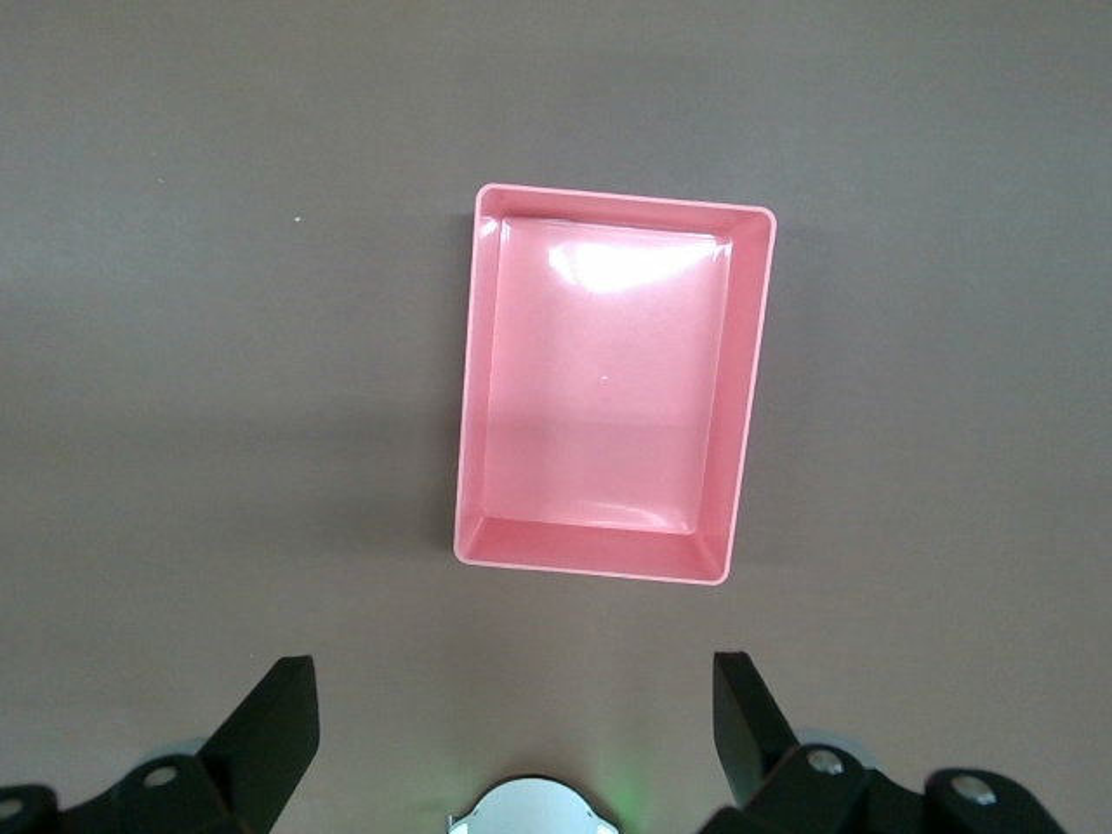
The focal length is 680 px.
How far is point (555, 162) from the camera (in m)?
0.62
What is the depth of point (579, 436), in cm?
66.6
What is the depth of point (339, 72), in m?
0.61
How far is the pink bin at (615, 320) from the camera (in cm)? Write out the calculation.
Actual size ~ 32.4 cm
Edge pixels: (594, 575), (627, 197)
Size in the image = sqrt((627 - 594)**2 + (575 - 197)**2) = 379 px
Distance from the camera = focal length * actual size / size in the image = 680 * 32.4 / 379 = 58.1 cm
